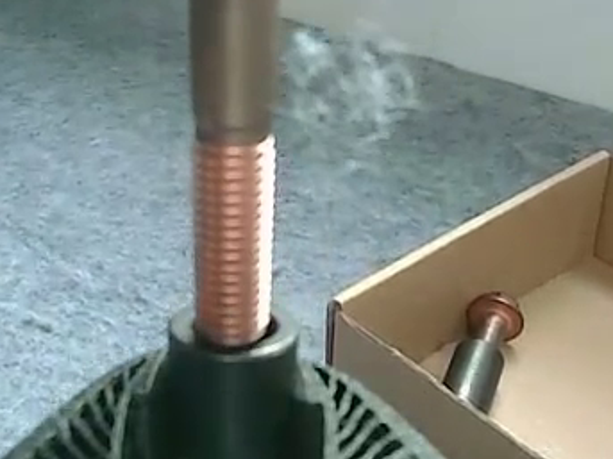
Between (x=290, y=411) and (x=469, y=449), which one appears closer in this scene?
(x=290, y=411)

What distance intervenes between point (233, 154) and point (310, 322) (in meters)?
0.236

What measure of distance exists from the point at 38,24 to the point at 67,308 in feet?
1.188

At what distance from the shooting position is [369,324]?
10.70 inches

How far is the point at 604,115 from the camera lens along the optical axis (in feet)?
1.581

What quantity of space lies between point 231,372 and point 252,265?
0.047 ft

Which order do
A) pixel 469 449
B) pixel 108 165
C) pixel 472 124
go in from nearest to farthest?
pixel 469 449, pixel 108 165, pixel 472 124

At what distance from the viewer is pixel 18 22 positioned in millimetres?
624

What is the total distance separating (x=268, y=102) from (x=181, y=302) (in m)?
0.253

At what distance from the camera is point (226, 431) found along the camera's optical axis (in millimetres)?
106

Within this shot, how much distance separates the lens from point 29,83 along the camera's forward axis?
52.6cm

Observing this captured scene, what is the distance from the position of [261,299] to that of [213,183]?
1.7 centimetres

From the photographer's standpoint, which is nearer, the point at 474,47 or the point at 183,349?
the point at 183,349

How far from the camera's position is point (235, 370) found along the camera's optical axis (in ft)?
0.337

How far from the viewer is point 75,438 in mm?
99

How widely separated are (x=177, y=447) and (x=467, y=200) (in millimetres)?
312

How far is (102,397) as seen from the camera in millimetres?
108

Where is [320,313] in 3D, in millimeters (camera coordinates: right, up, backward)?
(6, -35, -331)

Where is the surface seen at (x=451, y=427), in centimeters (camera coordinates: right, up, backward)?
(4.0, -5.5, -22.7)

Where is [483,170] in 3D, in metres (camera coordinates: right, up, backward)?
(0.093, 0.031, -0.429)

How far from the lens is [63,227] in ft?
1.256

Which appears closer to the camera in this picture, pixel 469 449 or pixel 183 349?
pixel 183 349

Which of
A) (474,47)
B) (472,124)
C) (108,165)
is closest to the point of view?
(108,165)
